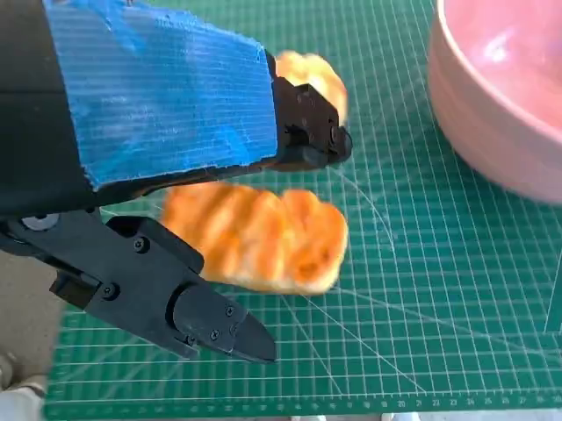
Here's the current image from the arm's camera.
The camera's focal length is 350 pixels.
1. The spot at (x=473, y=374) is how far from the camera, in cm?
20 centimeters
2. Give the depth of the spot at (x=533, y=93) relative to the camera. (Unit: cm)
26 centimeters
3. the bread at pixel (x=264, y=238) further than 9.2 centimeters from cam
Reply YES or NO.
YES
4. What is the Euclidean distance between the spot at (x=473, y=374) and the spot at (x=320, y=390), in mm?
89 millimeters
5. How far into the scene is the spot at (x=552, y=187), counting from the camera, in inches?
7 inches
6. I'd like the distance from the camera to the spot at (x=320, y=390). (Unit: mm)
194 millimeters
